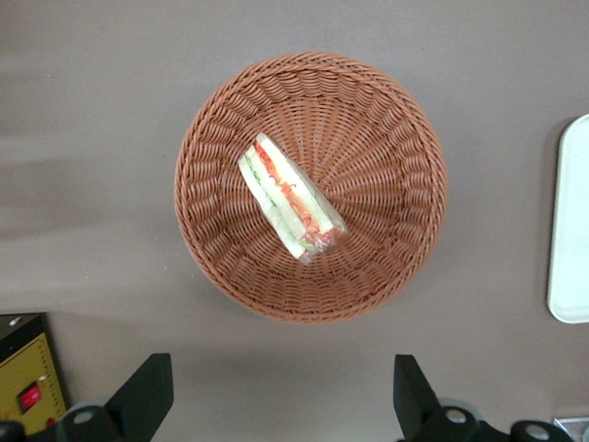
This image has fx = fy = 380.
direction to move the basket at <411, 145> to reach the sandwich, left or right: left
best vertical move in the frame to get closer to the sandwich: up
